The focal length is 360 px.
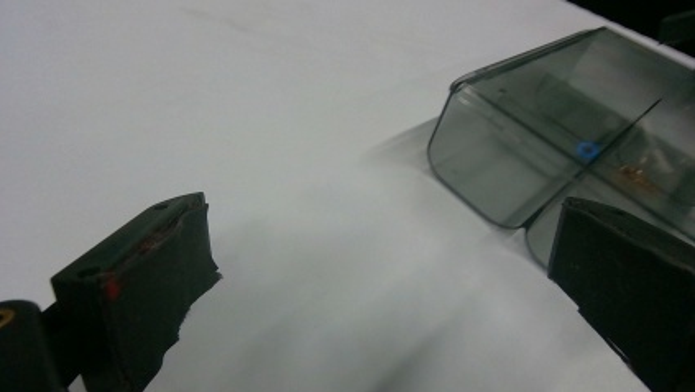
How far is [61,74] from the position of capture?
18.8 centimetres

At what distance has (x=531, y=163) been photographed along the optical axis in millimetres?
143

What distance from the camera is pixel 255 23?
26.3 cm

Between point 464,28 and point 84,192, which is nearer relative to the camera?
point 84,192

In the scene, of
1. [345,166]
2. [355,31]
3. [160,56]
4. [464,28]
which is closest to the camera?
[345,166]

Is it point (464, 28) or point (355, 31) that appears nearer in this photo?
point (355, 31)

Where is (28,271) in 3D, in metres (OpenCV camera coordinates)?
(-0.108, 0.026, 0.119)

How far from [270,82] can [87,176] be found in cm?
11.0

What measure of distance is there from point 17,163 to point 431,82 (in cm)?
23.2

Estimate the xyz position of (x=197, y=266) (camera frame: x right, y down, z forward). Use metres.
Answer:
(-0.035, 0.016, 0.083)

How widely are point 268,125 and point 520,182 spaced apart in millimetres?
126

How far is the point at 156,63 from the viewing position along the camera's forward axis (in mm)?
210

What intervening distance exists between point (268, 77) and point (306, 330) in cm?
15.8

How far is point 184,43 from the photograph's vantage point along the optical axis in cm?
22.9

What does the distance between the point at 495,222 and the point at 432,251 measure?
38mm

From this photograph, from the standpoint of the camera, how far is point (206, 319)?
4.70 inches

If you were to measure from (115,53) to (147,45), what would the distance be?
0.02 meters

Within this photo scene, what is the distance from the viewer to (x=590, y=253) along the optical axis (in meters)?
0.08

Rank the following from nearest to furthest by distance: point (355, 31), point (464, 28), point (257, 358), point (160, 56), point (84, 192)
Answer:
1. point (257, 358)
2. point (84, 192)
3. point (160, 56)
4. point (355, 31)
5. point (464, 28)

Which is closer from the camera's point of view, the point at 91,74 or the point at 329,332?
the point at 329,332

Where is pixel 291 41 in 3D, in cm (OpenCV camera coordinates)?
(-4.0, -11.0, 25.5)

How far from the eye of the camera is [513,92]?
0.22m

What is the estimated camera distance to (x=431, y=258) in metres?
0.15
